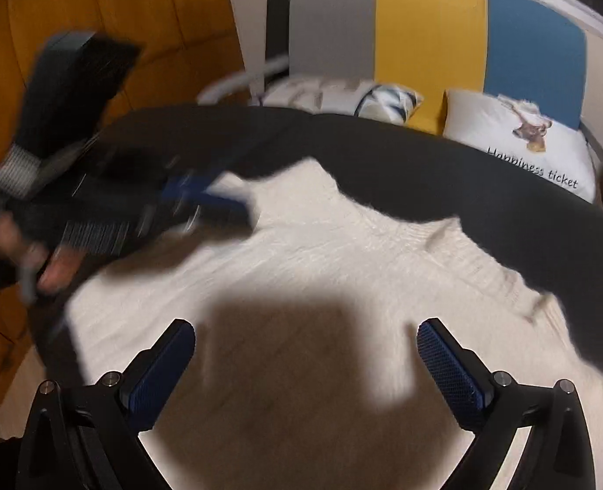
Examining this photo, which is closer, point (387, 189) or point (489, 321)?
point (489, 321)

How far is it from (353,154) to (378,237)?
0.150 m

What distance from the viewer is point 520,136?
0.468 meters

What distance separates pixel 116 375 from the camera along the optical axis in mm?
69

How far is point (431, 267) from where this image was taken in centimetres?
18.3

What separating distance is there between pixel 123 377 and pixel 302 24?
3.835 feet

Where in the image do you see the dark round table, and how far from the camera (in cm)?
(462, 162), 28.2 cm

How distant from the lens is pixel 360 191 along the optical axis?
0.264 m

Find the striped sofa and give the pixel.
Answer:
[431, 27]

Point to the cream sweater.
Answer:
(344,267)

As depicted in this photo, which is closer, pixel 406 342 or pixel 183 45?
pixel 406 342

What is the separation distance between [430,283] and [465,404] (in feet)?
0.375

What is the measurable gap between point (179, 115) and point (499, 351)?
73.5 cm

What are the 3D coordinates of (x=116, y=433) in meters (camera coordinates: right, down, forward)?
(-0.049, 0.049, 0.044)

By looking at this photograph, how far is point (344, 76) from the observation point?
0.848 m

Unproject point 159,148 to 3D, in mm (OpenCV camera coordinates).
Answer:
(-272, -185, 441)

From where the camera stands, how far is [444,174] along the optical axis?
0.884 feet

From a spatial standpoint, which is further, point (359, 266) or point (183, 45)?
point (183, 45)

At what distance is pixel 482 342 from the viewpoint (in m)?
0.130

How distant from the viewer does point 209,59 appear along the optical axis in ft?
3.691
